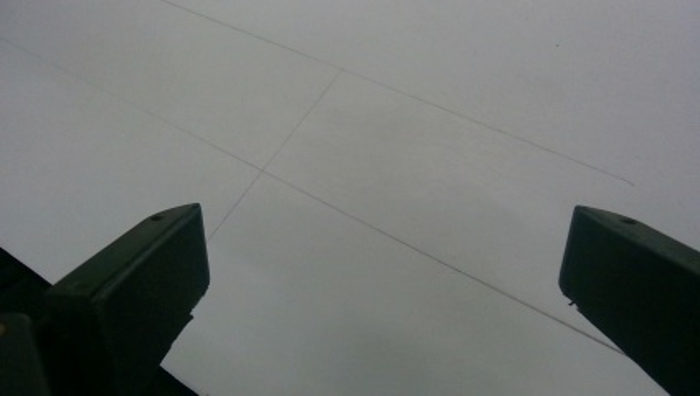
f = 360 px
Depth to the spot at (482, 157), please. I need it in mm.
211 mm
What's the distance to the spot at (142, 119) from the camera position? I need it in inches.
9.2 in
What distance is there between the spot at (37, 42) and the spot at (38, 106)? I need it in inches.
2.7 in
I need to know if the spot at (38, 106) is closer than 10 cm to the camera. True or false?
false
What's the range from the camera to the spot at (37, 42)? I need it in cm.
27.2 cm
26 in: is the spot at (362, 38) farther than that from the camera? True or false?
false
